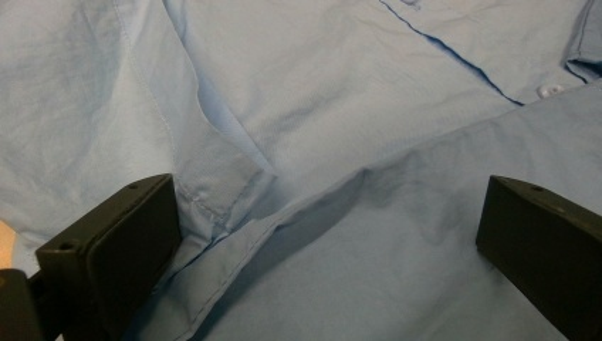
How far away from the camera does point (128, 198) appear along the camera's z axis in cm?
7.6

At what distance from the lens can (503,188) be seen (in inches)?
3.32

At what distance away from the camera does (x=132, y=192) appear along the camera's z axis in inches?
3.10

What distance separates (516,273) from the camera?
8.1cm
